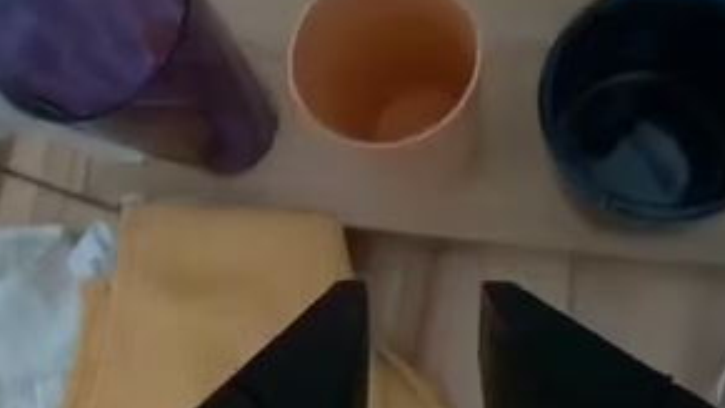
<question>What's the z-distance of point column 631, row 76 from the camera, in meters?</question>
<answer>0.380 m.</answer>
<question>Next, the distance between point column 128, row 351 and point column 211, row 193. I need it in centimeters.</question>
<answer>9.7 cm.</answer>
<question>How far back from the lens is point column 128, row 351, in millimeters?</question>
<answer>432 mm.</answer>
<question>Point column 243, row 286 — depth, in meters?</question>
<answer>0.429 m.</answer>
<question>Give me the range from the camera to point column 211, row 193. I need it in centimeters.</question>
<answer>45.9 cm.</answer>
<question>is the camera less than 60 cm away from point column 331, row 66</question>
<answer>Yes.</answer>
